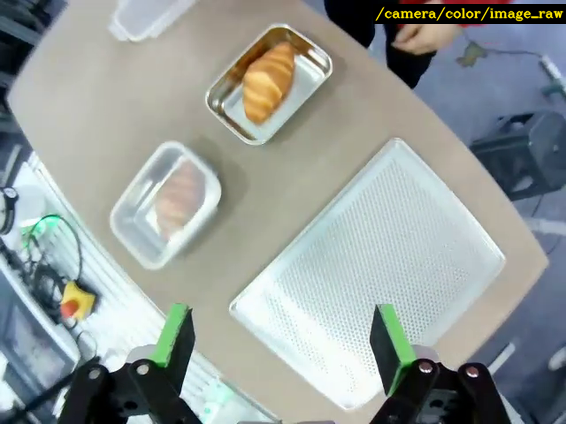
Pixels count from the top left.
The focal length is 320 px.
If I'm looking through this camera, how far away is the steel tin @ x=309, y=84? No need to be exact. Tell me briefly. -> The scene depth at the steel tin @ x=309, y=84 is 49 centimeters.
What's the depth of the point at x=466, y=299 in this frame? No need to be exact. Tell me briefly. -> The depth of the point at x=466, y=299 is 49 centimeters.
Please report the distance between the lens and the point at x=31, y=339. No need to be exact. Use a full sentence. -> Relative to the camera, the point at x=31, y=339 sits at a depth of 70 centimeters.
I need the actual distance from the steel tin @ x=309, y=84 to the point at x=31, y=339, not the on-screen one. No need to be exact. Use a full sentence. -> A straight line from the steel tin @ x=309, y=84 to the point at x=31, y=339 would be 101 centimeters long.
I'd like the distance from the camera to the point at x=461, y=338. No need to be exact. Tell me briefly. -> The point at x=461, y=338 is at a depth of 50 centimeters.
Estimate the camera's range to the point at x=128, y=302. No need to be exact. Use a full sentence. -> The range from the camera to the point at x=128, y=302 is 71 centimeters.
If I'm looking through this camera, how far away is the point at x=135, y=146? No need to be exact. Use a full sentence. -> The point at x=135, y=146 has a depth from the camera of 54 centimeters.
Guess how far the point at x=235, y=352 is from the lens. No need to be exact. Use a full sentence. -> The estimated depth of the point at x=235, y=352 from the camera is 55 centimeters.
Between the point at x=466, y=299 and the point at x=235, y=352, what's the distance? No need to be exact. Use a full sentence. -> distance from the point at x=466, y=299 to the point at x=235, y=352 is roughly 43 centimeters
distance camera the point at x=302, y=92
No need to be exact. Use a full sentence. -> From the viewpoint of this photo, the point at x=302, y=92 is 50 centimeters away.
